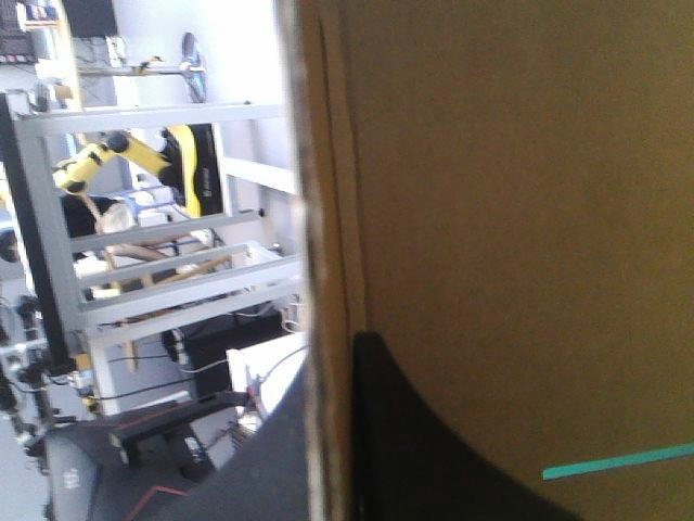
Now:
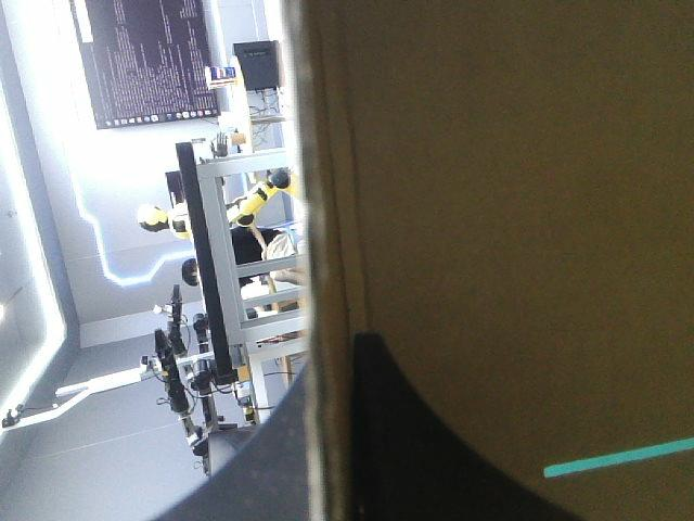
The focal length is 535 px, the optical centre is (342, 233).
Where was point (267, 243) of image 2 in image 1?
[102, 214]
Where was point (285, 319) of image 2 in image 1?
[131, 300]
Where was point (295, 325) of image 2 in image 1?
[142, 306]
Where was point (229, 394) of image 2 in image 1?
[66, 385]
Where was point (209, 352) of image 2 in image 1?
[39, 339]
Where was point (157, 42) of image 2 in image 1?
out of view
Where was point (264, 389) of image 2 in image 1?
[108, 377]
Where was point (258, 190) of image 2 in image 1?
[91, 154]
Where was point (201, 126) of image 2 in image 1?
[13, 74]
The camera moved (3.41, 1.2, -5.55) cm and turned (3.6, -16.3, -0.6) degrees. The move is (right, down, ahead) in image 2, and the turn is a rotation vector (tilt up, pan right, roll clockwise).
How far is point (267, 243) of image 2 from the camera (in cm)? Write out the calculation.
Same point in image 1: (102, 214)
Lens distortion: small
Corrected for the turn = (102, 214) rotated by (-3.6, 16.3, 0.6) degrees = (268, 246)
Parallax in y = 246 - 243 = 3 px, too small to triangulate
Estimated depth ≈ 415.3 cm
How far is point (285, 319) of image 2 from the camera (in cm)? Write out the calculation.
Same point in image 1: (131, 300)
Lens distortion: small
Corrected for the turn = (131, 300) rotated by (-3.6, 16.3, 0.6) degrees = (291, 328)
Parallax in y = 328 - 319 = 9 px, too small to triangulate
Estimated depth ≈ 196.3 cm
